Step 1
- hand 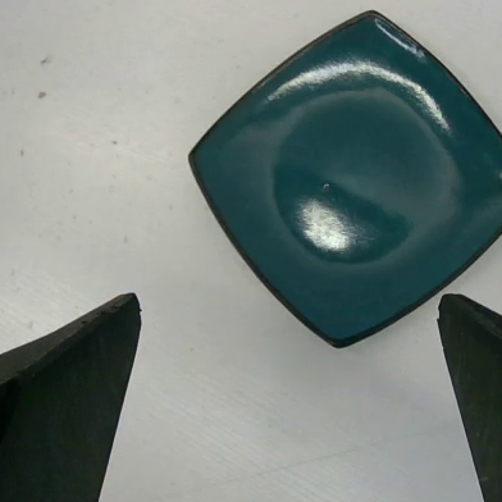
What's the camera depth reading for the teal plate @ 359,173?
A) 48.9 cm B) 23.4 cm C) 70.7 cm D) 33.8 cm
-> D
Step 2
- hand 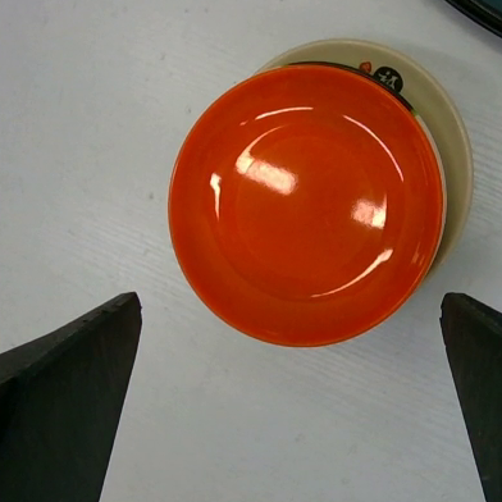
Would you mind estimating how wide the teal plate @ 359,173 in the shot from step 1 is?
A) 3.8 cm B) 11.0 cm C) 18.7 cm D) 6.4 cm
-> C
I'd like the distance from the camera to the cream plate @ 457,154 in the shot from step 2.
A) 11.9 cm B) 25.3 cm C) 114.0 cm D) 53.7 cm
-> B
